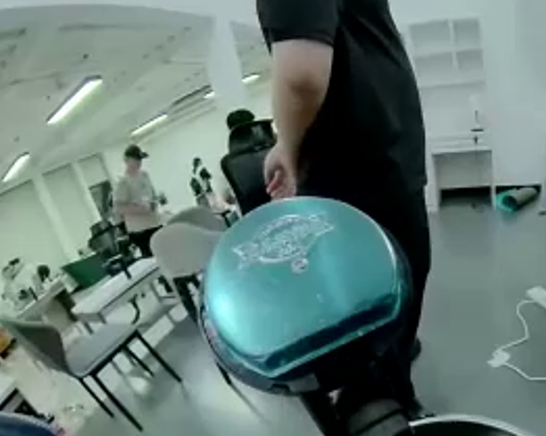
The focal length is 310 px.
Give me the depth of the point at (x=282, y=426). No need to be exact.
Approximately 1.23 m.
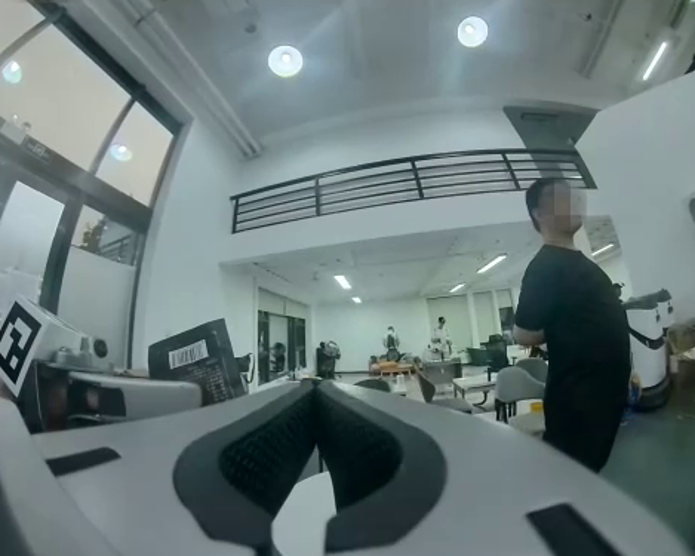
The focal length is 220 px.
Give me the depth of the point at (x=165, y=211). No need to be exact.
Approximately 2.37 m.
